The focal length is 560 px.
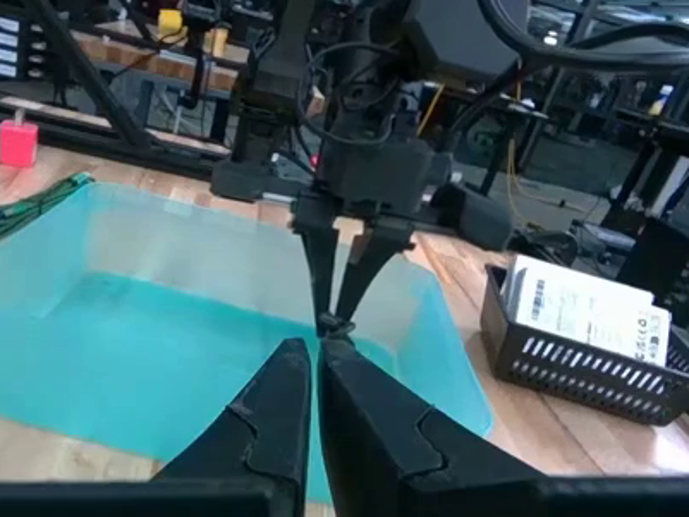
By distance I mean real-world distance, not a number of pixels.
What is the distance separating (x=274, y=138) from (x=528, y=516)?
2.133 ft

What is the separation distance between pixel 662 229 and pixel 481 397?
11.603 feet

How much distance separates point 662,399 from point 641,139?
4111 mm

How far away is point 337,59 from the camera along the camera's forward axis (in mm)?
342

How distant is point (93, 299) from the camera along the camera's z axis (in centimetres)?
36.5

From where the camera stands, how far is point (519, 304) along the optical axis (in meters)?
0.450

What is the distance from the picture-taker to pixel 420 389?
336mm

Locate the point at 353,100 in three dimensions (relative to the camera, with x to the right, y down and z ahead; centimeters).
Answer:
(0.4, -9.0, 32.5)

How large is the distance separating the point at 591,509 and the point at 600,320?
1.503ft

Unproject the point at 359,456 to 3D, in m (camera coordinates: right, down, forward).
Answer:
(0.002, 0.028, 0.079)

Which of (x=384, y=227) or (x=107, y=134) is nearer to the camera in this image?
(x=384, y=227)

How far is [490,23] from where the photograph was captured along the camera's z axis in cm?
26.4

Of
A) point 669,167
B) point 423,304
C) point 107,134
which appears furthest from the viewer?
point 669,167

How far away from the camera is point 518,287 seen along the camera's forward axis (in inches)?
18.23

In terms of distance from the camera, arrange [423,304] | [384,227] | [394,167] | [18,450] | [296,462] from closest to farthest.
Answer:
[296,462] < [18,450] < [394,167] < [384,227] < [423,304]

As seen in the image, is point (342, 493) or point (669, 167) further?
point (669, 167)

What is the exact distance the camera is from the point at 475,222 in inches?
13.96

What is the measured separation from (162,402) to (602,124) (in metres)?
4.616

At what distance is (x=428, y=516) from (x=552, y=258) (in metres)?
0.718

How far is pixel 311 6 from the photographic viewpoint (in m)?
0.579

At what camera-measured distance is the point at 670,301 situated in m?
3.245

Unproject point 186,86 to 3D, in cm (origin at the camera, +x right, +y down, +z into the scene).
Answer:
(-45.1, -48.9, 156.1)
